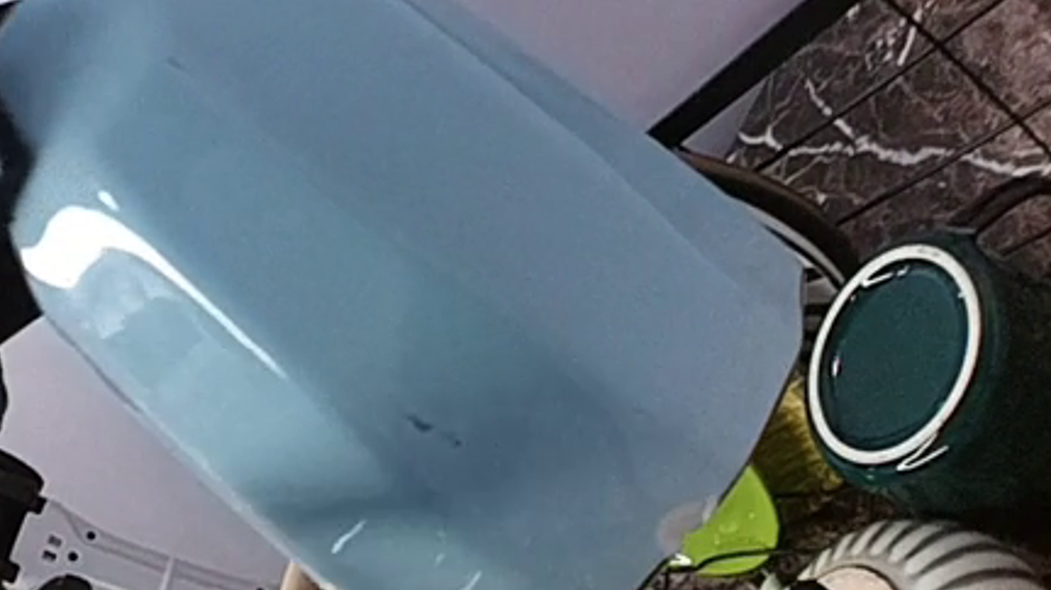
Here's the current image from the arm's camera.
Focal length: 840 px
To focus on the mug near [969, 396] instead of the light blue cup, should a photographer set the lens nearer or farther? Farther.
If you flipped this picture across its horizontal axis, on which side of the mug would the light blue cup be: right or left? Left.
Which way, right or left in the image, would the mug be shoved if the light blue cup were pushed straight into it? Right.
